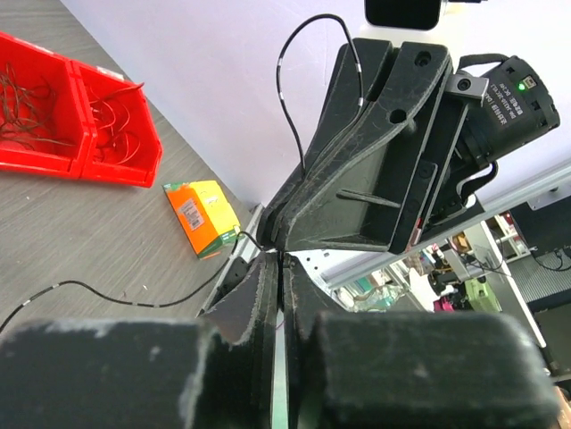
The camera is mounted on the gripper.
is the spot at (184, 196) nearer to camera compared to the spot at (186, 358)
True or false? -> false
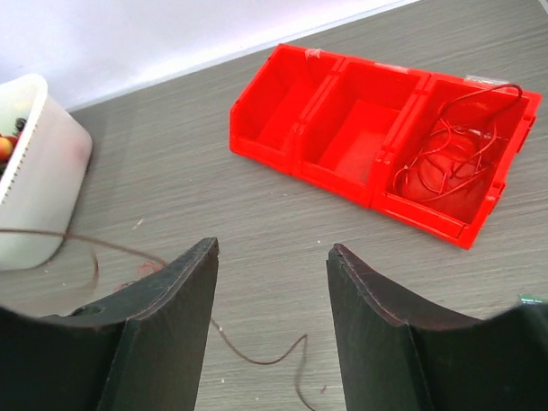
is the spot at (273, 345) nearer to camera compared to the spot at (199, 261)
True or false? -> false
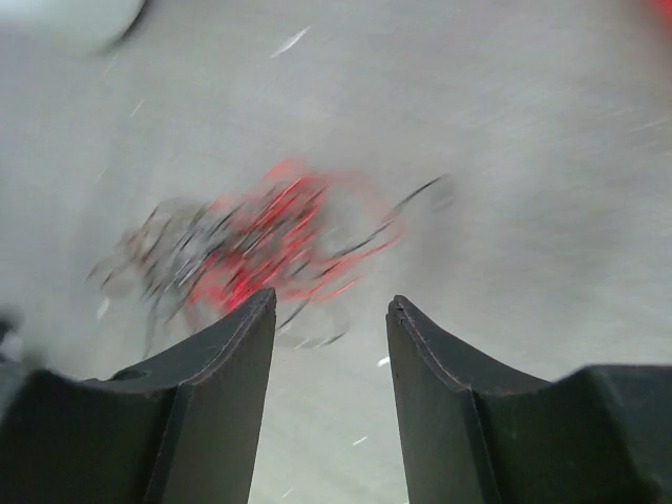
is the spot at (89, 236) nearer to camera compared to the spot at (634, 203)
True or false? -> false
